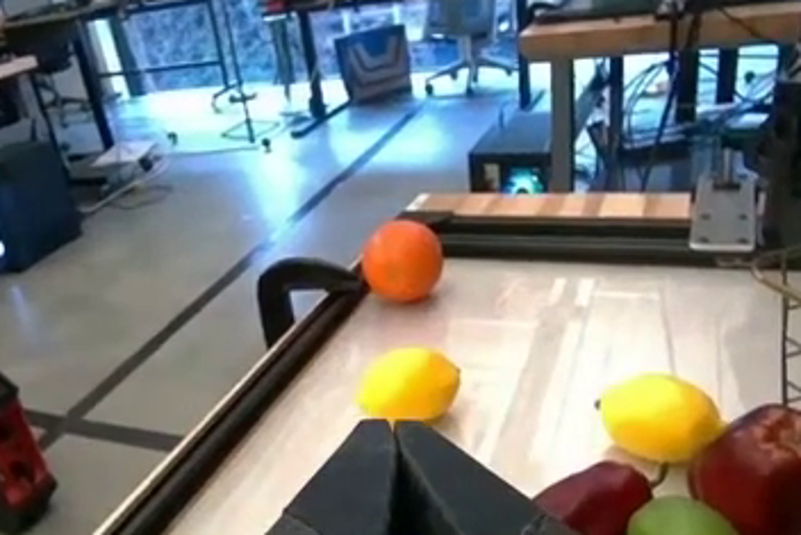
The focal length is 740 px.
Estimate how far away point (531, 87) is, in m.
4.39
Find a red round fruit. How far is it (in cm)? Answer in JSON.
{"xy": [765, 472], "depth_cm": 34.0}
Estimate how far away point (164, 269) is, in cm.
314.4
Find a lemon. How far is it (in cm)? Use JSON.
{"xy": [413, 379], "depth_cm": 49.8}
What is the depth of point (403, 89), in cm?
500.2
